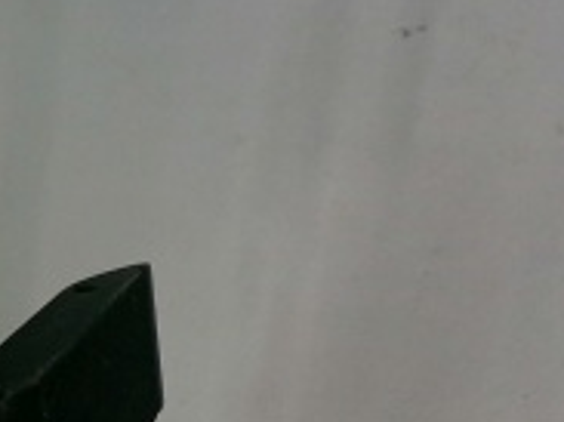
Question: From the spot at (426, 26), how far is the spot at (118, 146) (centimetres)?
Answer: Approx. 9.2 cm.

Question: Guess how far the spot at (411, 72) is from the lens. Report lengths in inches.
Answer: Approx. 7.5 in.

